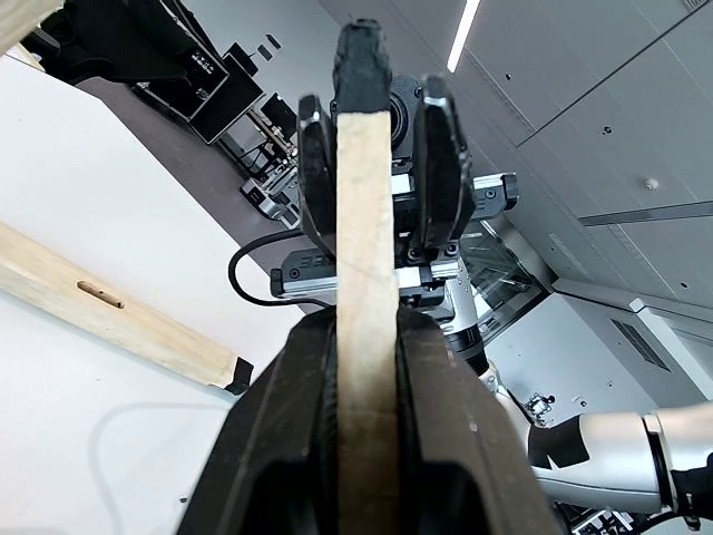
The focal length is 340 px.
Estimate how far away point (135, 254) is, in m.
0.33
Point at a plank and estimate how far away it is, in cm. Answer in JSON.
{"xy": [36, 273], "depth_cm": 20.4}
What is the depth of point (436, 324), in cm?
7.4
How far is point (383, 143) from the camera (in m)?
0.08
